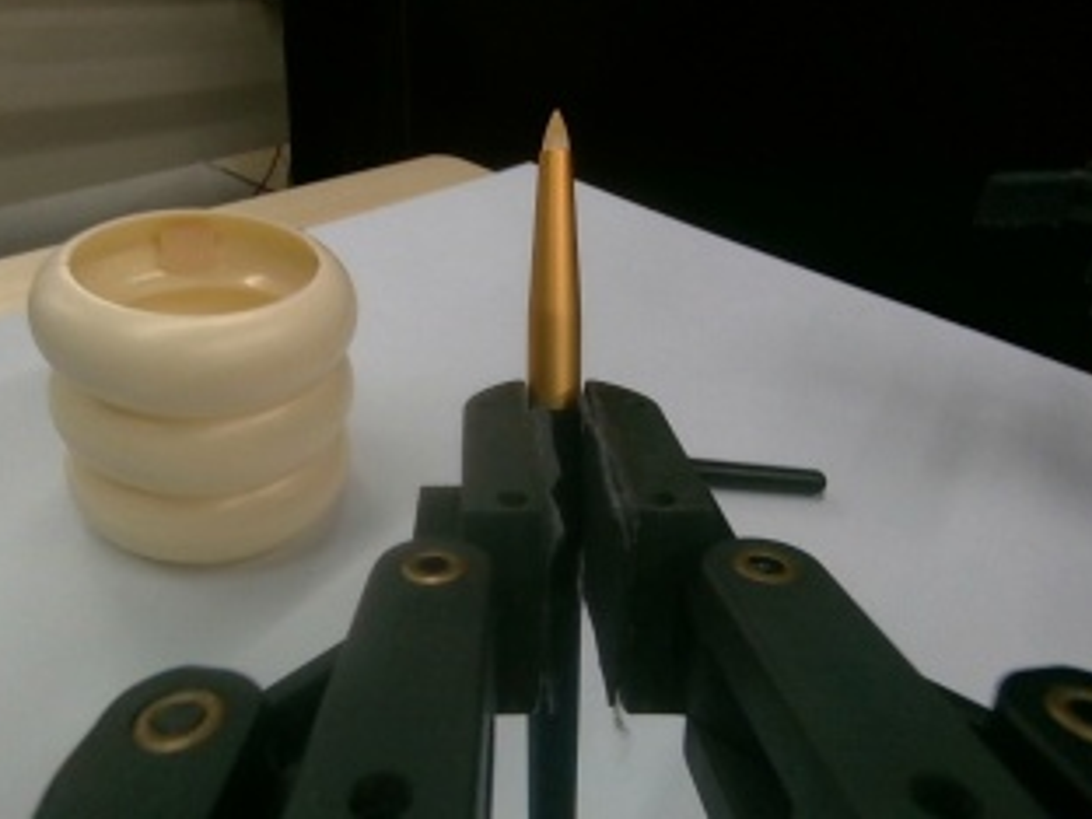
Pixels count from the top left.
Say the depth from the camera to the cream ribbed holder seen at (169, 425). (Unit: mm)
230 millimetres
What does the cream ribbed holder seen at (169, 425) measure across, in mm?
95 millimetres
